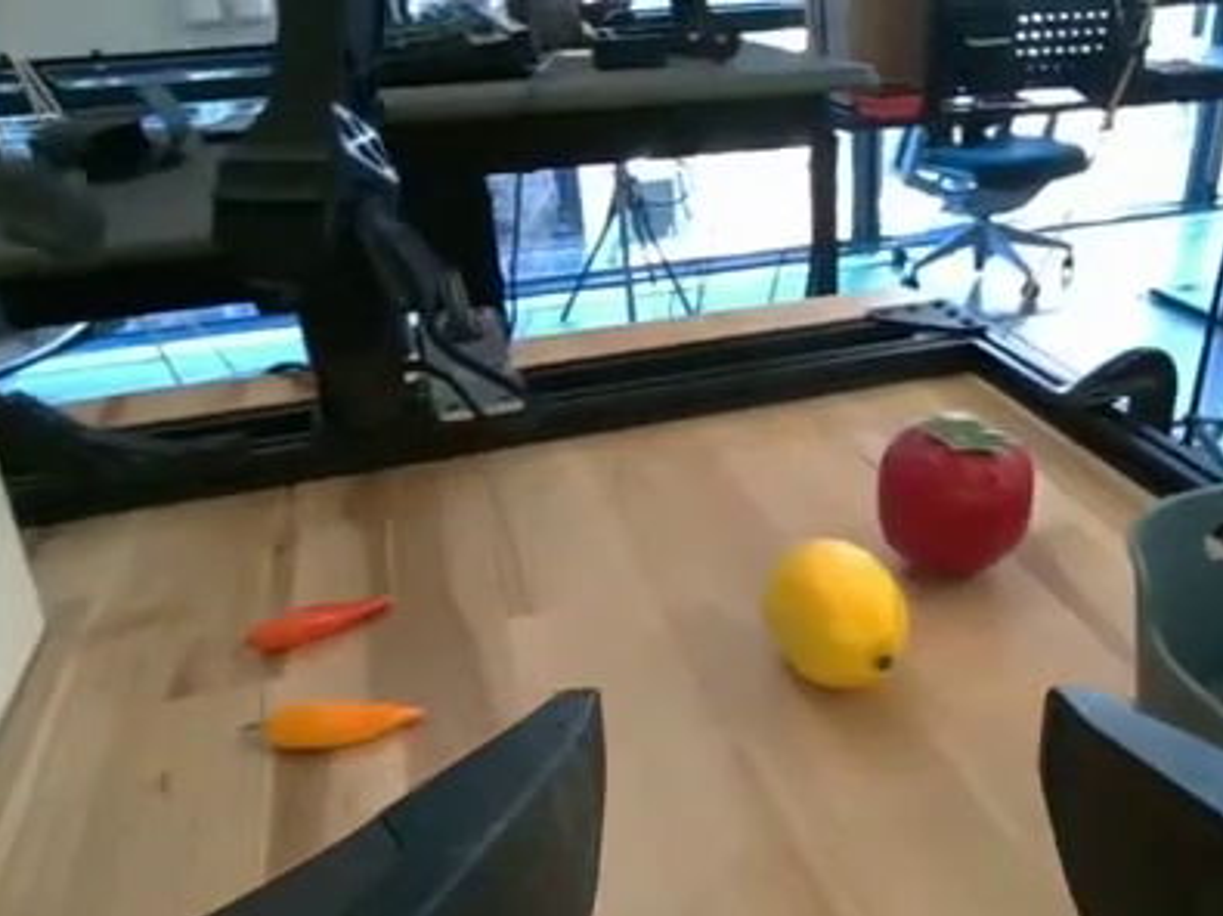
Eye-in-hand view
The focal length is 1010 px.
<question>Ignoring the half of the frame that the lemon at (837, 608) is missing from, which half remains to look at, left or right?</question>
<answer>Right.</answer>
<question>To grab the orange pepper at (320, 725) from the side while staying clear of the lemon at (837, 608), approach from its left or right side, camera's view?</question>
<answer>Left.</answer>
